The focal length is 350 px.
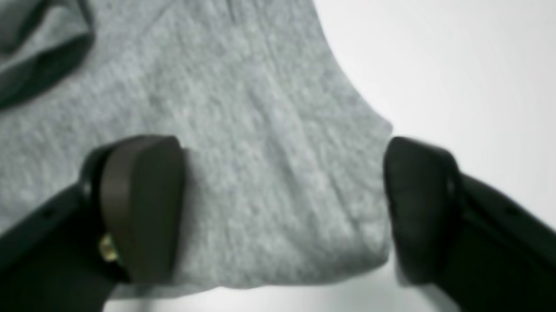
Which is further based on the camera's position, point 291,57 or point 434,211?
point 291,57

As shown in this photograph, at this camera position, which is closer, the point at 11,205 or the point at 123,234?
the point at 123,234

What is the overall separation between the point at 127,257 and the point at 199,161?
0.159 feet

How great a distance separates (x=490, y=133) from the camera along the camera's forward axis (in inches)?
4.58

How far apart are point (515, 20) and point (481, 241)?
9.8 cm

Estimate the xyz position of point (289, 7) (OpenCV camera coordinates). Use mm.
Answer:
(4, -54, 132)

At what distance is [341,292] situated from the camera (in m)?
0.108

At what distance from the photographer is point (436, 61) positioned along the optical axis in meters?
0.123

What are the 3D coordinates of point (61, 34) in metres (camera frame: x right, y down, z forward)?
(-0.075, -0.042, 0.125)

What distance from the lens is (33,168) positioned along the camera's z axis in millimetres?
103

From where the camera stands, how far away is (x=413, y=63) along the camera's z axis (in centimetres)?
12.3

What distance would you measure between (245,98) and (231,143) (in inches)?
0.65

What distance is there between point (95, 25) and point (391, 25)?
0.353 feet

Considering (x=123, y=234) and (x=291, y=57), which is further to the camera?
(x=291, y=57)

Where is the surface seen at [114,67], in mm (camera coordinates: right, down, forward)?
(-58, -31, 127)

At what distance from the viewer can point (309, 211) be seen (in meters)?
0.108

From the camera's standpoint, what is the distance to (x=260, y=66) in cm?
12.5

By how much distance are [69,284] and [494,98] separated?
132 millimetres

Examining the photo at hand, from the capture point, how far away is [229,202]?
0.114 metres

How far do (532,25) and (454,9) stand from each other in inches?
1.07

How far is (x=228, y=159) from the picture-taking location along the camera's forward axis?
0.118 metres
